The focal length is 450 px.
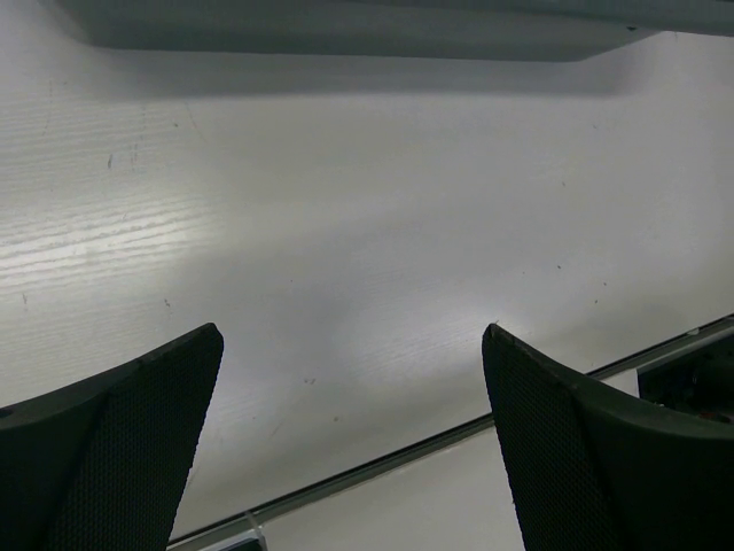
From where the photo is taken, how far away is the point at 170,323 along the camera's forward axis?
31.7cm

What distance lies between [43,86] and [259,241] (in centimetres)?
16.6

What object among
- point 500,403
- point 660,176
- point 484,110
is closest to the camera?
point 500,403

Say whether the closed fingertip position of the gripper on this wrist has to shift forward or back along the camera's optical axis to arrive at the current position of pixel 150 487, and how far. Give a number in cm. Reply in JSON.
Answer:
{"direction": "back", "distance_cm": 4.9}

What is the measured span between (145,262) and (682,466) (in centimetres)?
32.2

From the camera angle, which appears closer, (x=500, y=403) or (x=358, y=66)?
(x=500, y=403)

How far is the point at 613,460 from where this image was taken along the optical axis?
6.8 cm

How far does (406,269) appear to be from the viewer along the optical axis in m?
0.38

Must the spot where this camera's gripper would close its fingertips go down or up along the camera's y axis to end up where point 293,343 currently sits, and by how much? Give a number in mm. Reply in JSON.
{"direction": "down", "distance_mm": 33}

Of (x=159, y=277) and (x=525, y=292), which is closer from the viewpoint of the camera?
(x=159, y=277)

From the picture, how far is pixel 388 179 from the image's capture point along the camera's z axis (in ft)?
1.22

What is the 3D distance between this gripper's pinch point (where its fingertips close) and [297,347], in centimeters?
21.0

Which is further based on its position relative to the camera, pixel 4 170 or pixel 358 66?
pixel 358 66

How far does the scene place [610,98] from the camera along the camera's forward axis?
459mm

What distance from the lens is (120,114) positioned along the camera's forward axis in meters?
0.30

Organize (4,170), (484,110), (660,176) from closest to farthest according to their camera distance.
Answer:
(4,170)
(484,110)
(660,176)

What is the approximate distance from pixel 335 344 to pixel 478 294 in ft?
0.46

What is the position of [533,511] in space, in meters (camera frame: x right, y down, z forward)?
(0.038, 0.052, 0.101)

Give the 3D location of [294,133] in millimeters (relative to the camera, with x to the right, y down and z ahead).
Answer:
(-55, -111, 342)

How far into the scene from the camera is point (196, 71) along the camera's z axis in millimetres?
316

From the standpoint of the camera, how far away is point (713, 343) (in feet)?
1.71

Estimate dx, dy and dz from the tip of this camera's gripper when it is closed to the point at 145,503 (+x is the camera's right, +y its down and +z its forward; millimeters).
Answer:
(-43, 32, -52)

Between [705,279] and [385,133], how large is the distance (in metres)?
0.43

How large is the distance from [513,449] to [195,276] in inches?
10.47

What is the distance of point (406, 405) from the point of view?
1.273 ft

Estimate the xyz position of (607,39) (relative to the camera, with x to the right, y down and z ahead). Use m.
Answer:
(0.190, -0.190, 0.352)

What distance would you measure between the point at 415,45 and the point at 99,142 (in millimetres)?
236
